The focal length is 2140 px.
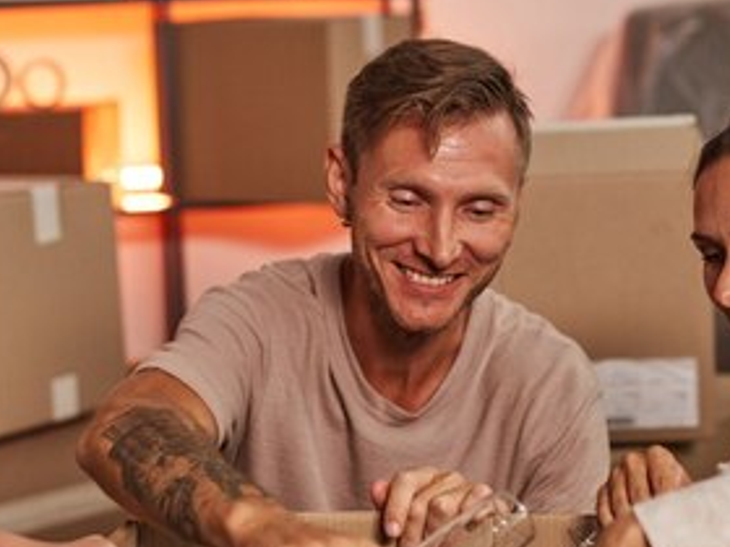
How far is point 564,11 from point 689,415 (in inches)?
96.0

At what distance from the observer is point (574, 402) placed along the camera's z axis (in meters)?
2.02

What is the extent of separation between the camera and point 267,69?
4712 millimetres

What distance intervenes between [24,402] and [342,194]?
1.65 metres

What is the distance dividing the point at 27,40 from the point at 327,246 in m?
0.91

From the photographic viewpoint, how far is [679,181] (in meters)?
2.76

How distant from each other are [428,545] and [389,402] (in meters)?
0.55

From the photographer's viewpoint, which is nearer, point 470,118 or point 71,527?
point 470,118

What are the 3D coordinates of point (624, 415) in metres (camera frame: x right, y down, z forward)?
(0.35, 0.19, 2.87)

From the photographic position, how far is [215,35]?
4747 mm

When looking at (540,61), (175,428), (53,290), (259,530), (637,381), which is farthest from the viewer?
(540,61)

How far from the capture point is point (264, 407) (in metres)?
2.01

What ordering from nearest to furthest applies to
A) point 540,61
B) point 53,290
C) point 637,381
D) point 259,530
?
point 259,530 → point 637,381 → point 53,290 → point 540,61

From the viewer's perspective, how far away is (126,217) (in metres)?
5.13

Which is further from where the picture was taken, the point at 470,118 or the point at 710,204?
the point at 470,118

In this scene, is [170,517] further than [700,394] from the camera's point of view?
No

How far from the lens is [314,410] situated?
2.02 m

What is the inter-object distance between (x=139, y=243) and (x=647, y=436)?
2.57 m

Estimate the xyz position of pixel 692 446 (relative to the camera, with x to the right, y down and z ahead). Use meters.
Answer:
(0.45, 0.24, 2.94)

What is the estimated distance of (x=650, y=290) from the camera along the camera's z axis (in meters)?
2.80

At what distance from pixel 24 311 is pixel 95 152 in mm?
1272

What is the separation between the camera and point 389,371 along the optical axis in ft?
6.64

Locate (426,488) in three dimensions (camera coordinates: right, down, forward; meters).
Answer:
(0.04, 0.15, 1.51)
